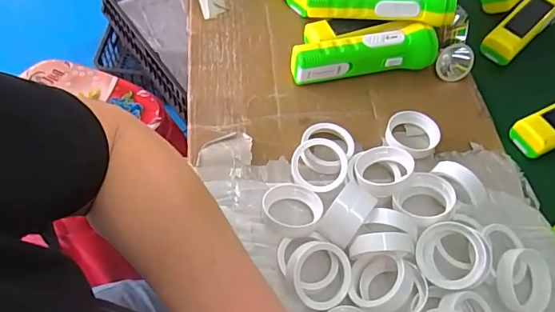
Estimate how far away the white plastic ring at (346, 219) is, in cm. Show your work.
Opposite edges: (364, 189), (329, 240)
Real size ≈ 5.2 cm
Apparent size = √((364 - 329)² + (240 - 189)²) = 62 px
Focal length ≈ 450 px
Distance from the camera = focal length × real size / apparent size = 450 × 5.2 / 62 = 37.7 cm
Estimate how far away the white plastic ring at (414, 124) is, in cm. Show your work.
Opposite edges: (388, 120), (438, 145)
Real size ≈ 5.9 cm
Apparent size = √((438 - 388)² + (145 - 120)²) = 56 px
Distance from the camera = focal length × real size / apparent size = 450 × 5.9 / 56 = 47.4 cm
